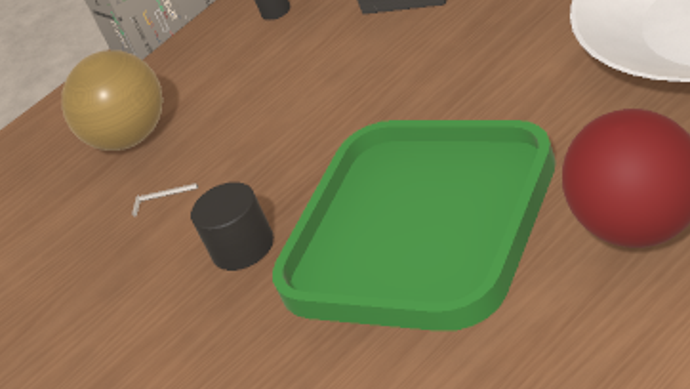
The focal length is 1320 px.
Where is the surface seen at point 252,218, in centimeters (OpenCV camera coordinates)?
(-5.1, 1.3, 73.1)

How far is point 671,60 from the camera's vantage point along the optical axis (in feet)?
2.480

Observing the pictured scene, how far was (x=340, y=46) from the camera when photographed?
2.902 feet

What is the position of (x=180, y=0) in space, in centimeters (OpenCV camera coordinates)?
(-12.2, -14.3, 96.5)

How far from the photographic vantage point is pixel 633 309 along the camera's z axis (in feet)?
2.080

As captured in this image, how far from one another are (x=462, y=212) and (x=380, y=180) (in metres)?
0.063

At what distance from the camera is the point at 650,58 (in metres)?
0.758

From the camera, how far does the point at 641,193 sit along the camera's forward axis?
0.618m

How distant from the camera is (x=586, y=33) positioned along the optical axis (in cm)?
77.0

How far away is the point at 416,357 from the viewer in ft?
2.145

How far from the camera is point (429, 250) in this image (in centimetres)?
70.3

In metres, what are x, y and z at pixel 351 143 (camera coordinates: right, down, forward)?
(0.004, -0.030, 0.776)

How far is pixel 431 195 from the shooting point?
2.413ft
